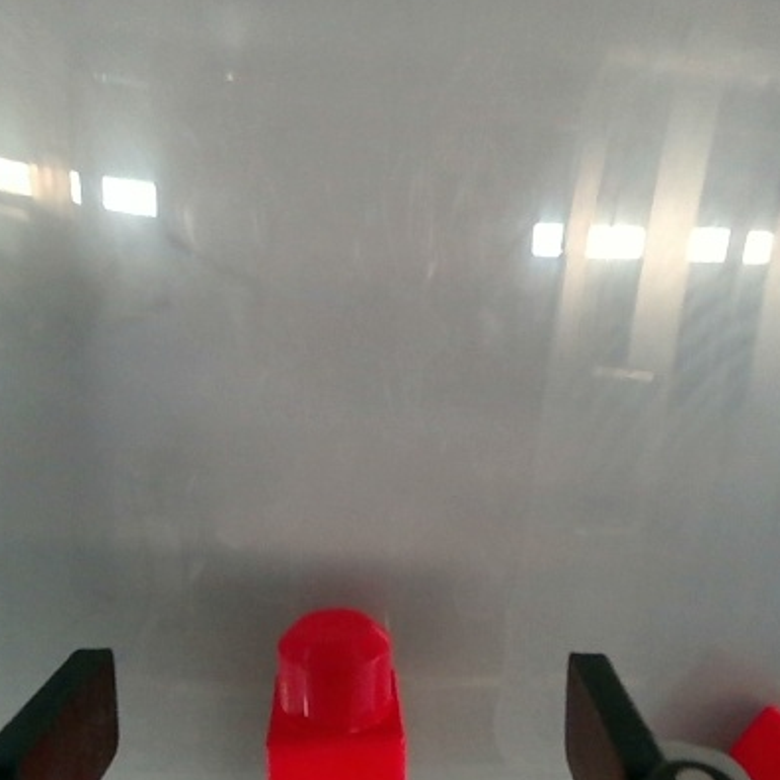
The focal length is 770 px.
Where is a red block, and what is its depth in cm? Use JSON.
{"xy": [338, 759], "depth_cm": 16.8}
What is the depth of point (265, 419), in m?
0.19
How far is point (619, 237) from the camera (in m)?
0.18
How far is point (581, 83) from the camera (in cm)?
17.7
